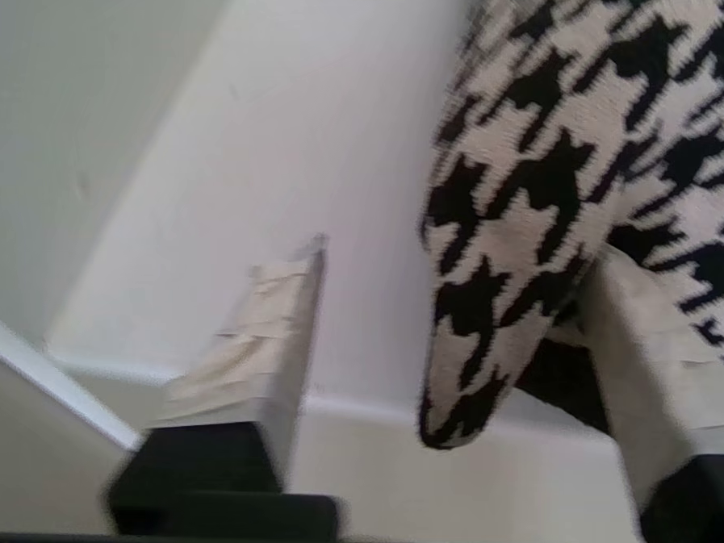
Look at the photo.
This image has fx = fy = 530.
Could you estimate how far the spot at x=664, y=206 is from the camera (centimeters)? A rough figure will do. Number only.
11
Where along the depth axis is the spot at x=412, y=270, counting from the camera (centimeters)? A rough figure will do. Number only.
21
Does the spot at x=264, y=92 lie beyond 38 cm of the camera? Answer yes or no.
No
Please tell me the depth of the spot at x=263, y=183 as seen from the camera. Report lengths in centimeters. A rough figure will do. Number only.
23
